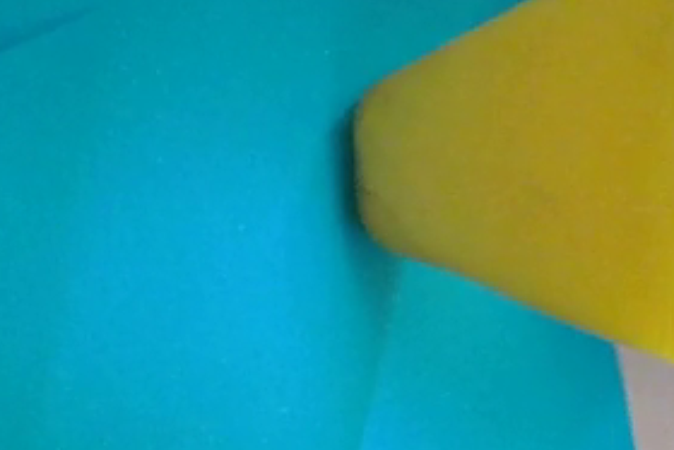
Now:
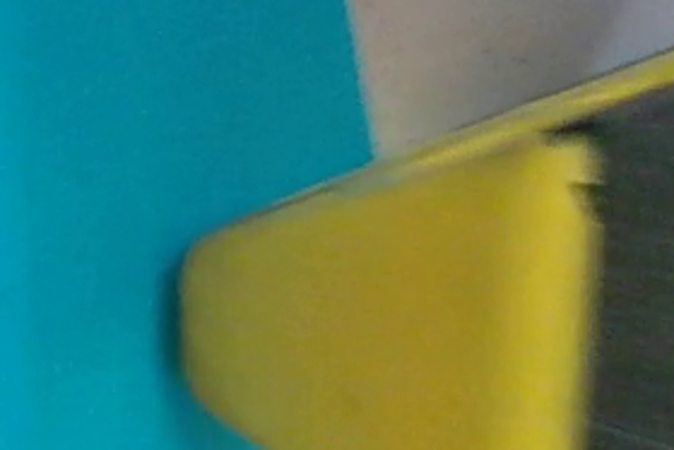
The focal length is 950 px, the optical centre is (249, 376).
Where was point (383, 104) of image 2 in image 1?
out of view
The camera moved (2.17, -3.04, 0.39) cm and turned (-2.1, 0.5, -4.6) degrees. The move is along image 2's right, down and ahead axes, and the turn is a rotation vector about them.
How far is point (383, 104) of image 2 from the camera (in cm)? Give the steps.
Match in image 1: out of view, so can't triangulate
Depth ≈ 10.1 cm
